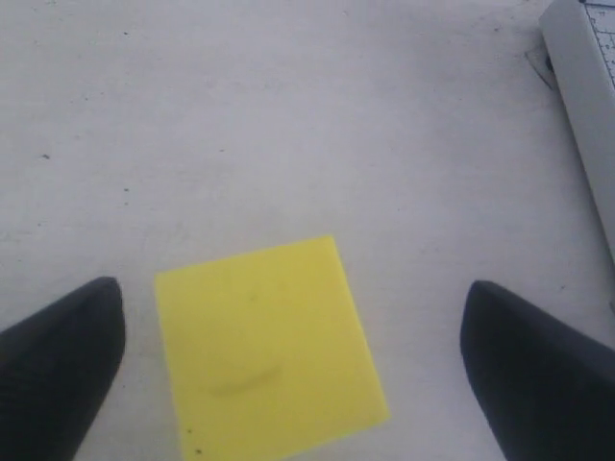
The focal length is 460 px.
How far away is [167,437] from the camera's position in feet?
0.598

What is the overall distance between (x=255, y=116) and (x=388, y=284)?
0.112 m

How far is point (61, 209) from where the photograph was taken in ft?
0.702

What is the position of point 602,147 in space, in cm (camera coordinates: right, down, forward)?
(15.7, -3.3, 24.3)

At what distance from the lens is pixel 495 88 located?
28.0cm

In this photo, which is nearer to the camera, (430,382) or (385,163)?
(430,382)

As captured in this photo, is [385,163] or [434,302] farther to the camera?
[385,163]

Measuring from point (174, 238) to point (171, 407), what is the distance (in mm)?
72

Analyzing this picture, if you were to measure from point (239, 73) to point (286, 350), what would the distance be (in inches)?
6.66

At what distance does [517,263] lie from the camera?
0.233 m

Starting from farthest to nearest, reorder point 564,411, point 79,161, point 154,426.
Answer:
point 79,161, point 154,426, point 564,411

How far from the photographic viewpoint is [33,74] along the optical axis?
24.1 cm

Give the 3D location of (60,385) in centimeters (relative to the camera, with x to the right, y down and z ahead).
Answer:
(-4.4, 3.2, 8.6)

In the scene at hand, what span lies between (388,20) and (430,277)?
0.542ft

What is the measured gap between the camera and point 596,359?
0.253ft

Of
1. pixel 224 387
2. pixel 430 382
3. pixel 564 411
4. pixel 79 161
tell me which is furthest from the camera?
pixel 79 161

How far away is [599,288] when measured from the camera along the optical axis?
0.233 meters

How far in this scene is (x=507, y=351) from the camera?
0.095 metres

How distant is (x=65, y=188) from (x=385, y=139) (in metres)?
0.163

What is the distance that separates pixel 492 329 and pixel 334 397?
0.059m

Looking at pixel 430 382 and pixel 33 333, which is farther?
pixel 430 382

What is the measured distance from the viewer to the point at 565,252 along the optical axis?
0.786ft

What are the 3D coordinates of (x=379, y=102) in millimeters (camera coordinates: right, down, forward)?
(45, -61, 264)
